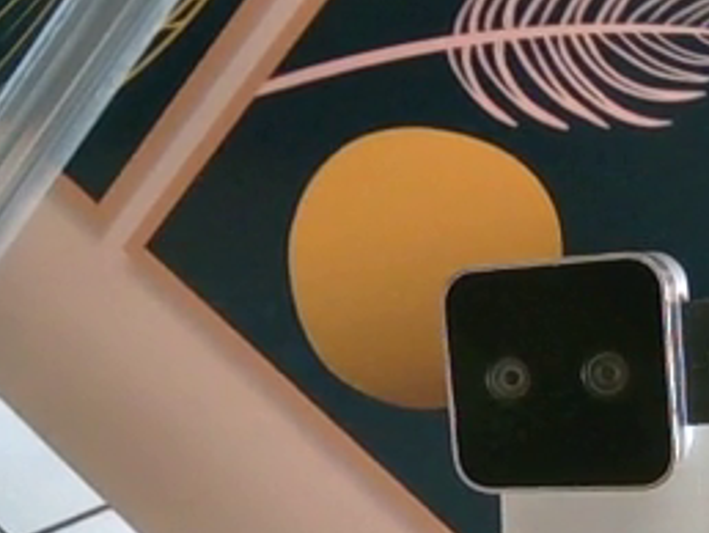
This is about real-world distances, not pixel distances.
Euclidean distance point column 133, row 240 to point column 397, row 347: 20 centimeters
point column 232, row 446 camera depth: 74 centimeters
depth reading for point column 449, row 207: 69 centimeters
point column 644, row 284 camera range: 19 centimeters
